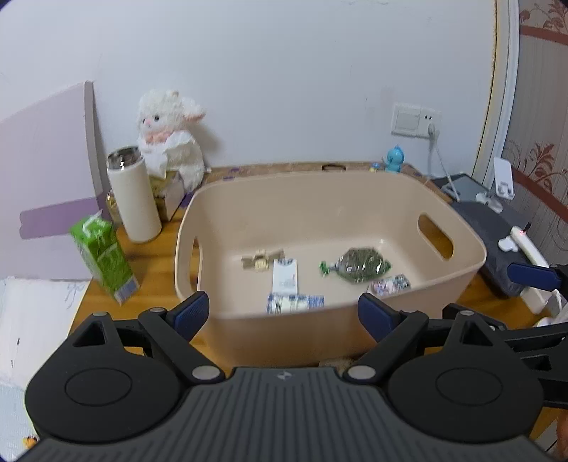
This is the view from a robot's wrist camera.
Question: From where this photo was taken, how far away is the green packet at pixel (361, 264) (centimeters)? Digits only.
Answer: 33.3

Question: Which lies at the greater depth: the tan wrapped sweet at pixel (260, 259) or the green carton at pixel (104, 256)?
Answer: tan wrapped sweet

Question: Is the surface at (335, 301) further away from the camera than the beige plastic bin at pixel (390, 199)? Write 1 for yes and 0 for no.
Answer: 0

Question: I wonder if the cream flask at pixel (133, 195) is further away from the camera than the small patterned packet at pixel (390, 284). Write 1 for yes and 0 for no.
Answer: 1

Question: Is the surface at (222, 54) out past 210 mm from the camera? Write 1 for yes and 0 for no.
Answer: 1

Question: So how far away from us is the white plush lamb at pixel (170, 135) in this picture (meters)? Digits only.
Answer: 0.484

